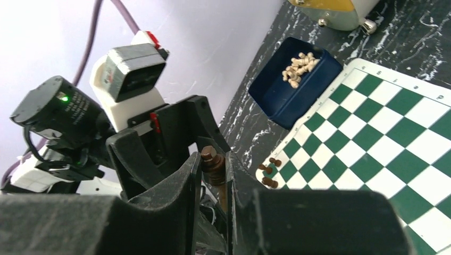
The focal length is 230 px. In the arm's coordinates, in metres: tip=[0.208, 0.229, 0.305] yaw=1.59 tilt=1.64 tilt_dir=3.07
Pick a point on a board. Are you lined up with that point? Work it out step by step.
Board: at (367, 142)
Spot straight below the gripper: (411, 248)
Offset right in the picture ≈ 0.022 m (measured in the arm's xy plane; from this camera angle, the point appears left of the landing spot)
Offset up in the picture ≈ 0.155 m
Picture right, in the arm's axes = (cos(yaw), sin(yaw)) = (cos(1.59), sin(1.59)) = (-0.019, 1.000)
Picture up, in the arm's axes = (-sin(yaw), cos(yaw)) = (-1.000, -0.019)
Move = offset right · picture right + offset up · picture up = 0.022 · (-0.019, 1.000) + 0.155 · (-1.000, -0.019) = (-0.155, 0.019) m
Goal = tip + move = (0.208, 0.229) + (-0.155, 0.019) = (0.053, 0.248) m
Length of the move = √((-0.155)² + 0.019²) = 0.156 m
Lined up (within 0.02 m)? 0.156 ≥ 0.02, so no
